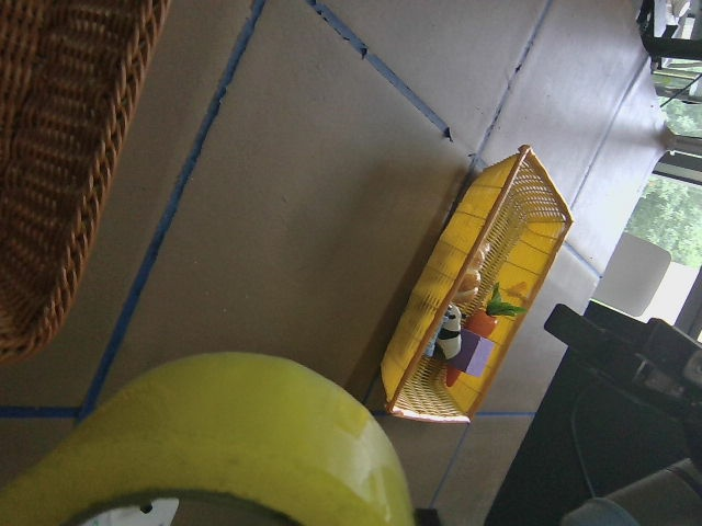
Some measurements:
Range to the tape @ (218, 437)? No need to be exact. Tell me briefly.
Somewhere near 106 millimetres.
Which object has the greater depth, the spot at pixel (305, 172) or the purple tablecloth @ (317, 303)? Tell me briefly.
I can't find the purple tablecloth in this picture.
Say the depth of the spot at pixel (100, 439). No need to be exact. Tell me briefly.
Approximately 110 millimetres.
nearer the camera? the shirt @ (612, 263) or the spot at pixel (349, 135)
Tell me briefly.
I can't spot any shirt.
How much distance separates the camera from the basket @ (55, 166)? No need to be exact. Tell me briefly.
The basket @ (55, 166) sits about 309 millimetres away.
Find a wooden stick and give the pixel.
I can't see the wooden stick here.
